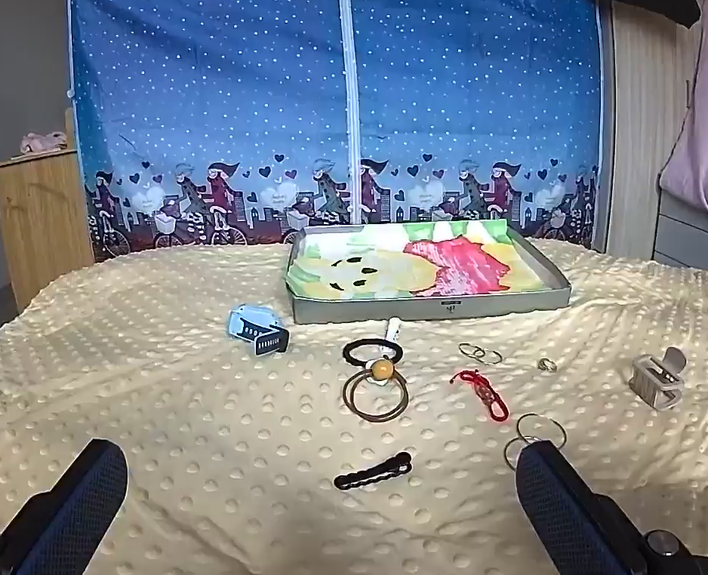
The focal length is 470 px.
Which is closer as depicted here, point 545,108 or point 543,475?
point 543,475

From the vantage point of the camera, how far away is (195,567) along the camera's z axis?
0.719 feet

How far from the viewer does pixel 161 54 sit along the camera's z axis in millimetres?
1050

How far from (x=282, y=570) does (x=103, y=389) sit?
0.802ft

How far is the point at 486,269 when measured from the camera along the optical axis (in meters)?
0.67

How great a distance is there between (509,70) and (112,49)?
42.37 inches

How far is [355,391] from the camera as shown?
1.272ft

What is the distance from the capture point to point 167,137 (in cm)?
111.4

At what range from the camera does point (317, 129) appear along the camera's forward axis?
113.1 centimetres

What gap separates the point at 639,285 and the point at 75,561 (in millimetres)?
758

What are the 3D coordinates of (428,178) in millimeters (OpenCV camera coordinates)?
(194, -283, 1176)

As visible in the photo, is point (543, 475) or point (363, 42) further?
point (363, 42)

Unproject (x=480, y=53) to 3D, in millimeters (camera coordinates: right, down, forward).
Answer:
(339, -618, 1085)

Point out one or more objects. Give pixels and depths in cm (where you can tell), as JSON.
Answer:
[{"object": "black hair clip", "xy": [374, 472], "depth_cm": 30.8}, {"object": "black hair tie", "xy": [369, 352]}, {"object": "blue watch", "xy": [257, 327]}, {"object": "blue dotted wardrobe", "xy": [330, 50], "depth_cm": 107.7}, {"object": "bed", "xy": [194, 541], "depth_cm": 23.6}]

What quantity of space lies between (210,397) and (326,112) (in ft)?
3.03

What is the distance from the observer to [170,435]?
0.32 meters

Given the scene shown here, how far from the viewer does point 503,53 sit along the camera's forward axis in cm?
108.5

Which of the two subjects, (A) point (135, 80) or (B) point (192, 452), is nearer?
(B) point (192, 452)
